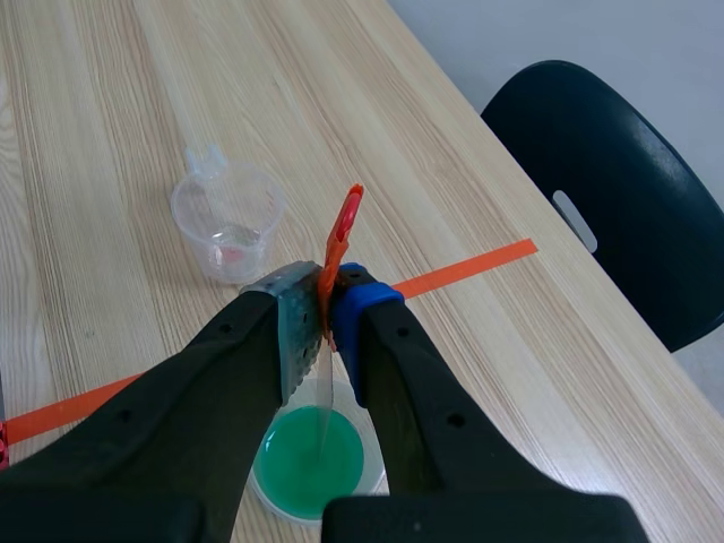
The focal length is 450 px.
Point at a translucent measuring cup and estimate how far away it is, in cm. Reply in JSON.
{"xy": [227, 206], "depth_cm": 45.6}
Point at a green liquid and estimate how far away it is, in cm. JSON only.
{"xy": [298, 477], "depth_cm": 34.9}
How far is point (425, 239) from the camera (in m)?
0.502
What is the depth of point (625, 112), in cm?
57.5
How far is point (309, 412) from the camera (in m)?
0.363
